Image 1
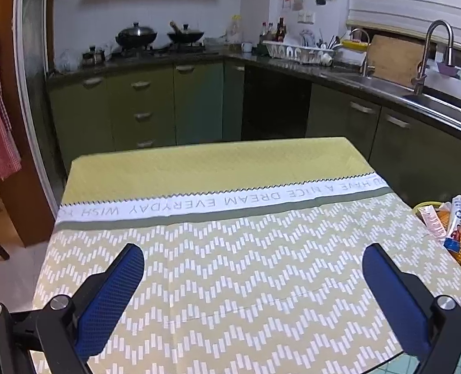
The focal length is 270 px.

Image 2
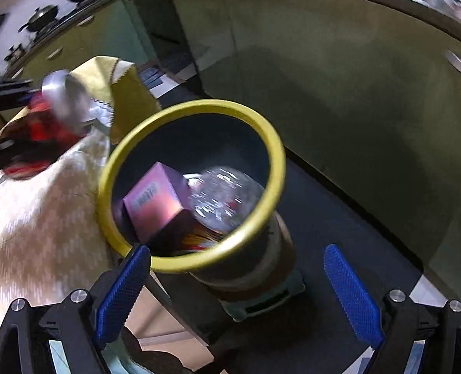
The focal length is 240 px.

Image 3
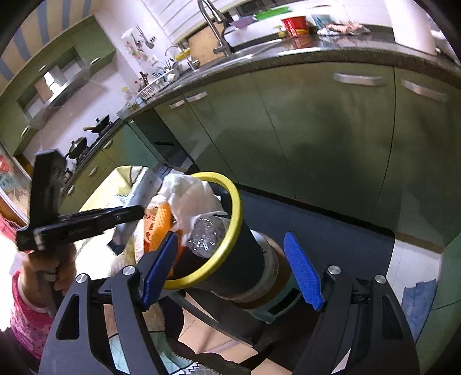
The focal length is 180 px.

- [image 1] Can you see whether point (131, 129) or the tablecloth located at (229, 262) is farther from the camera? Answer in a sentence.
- Point (131, 129) is farther.
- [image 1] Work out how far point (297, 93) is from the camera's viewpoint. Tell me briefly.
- Estimated at 1298 mm.
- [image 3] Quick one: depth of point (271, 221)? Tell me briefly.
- Approximately 981 mm.
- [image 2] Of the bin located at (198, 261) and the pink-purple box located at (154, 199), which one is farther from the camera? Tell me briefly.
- Farther: the pink-purple box
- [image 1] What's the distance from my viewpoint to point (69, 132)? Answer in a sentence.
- It's about 1513 mm away.
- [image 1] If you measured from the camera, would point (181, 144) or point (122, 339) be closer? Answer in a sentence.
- That's point (122, 339).
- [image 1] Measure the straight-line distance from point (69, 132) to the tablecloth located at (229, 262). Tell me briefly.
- Estimated: 1657 mm.
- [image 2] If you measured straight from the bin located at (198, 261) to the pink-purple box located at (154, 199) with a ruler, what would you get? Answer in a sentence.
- They're about 108 mm apart.
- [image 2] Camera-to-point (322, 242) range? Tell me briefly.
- Close to 826 mm.
